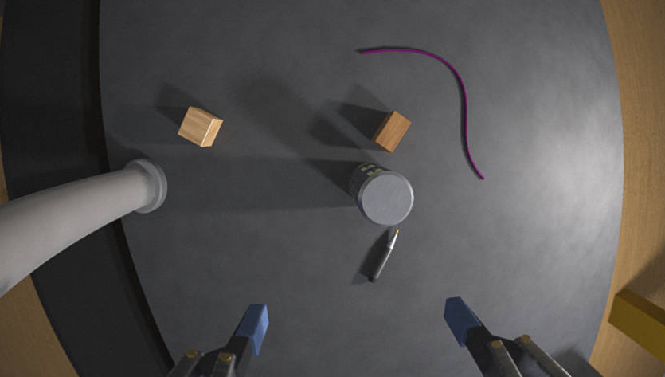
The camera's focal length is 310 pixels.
closest to lens, the can near <381, 194> or the marker near <382, 259>: The can
range to the block near <390, 131>: 41cm
closer to camera (pixel <614, 37> vs pixel <83, 316>): Pixel <83, 316>
distance camera to pixel <203, 259>: 47cm
farther object (pixel <52, 347> | pixel <519, 247>): Pixel <52, 347>
camera depth of pixel <370, 266>: 49cm
lens-to-pixel <158, 80> distance: 42cm
